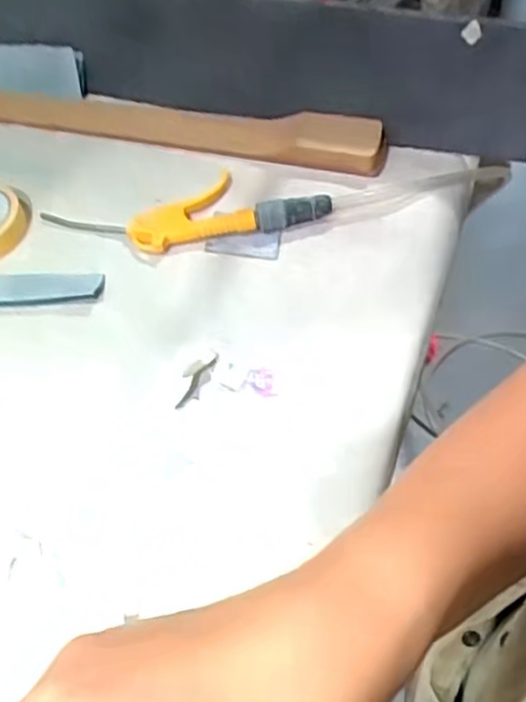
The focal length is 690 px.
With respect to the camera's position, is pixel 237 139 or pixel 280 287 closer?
pixel 280 287

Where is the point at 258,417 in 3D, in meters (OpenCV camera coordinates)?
(-0.003, 0.056, 0.571)

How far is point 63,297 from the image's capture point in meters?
0.65

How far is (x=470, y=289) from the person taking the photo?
1.46 meters

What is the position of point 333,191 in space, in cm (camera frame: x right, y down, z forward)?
(7.2, -16.1, 71.8)

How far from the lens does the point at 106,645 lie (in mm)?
164

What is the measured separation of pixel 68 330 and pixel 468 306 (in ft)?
3.44

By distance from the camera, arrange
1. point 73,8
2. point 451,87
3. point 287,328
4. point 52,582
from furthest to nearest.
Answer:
point 73,8 > point 451,87 > point 287,328 > point 52,582

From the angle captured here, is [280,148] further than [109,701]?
Yes

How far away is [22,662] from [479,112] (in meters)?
0.66

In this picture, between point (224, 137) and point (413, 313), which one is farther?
point (224, 137)

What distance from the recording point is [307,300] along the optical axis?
63.7cm

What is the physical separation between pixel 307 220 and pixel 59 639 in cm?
43.9

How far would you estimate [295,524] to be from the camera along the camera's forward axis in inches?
19.89

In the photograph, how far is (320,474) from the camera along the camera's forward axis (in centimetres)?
53.0

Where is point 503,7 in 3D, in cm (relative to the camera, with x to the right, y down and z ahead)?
(56.7, -80.2, 168.5)

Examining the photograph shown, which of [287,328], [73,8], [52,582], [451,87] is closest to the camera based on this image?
[52,582]

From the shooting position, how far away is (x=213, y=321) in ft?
2.04

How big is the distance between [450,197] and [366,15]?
18.7cm

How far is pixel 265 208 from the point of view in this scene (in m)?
0.68

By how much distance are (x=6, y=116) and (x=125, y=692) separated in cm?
78.0

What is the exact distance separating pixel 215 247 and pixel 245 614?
54.0 cm

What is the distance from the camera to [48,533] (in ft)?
1.68
